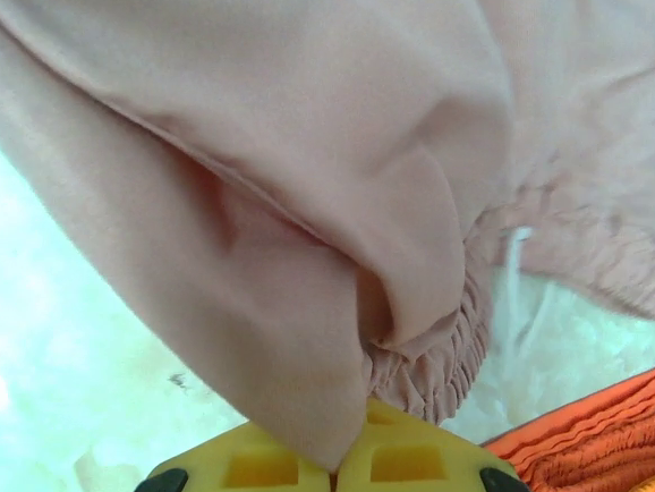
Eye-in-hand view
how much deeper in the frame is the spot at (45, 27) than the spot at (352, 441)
The gap is 5.3 cm.
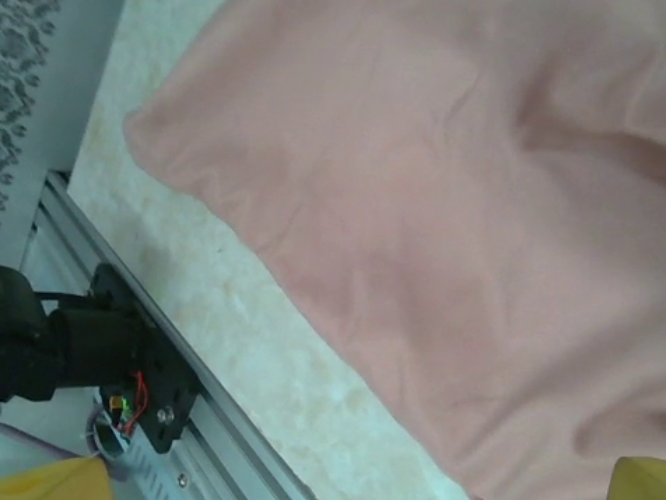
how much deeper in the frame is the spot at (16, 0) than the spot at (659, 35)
The gap is 37.3 cm.
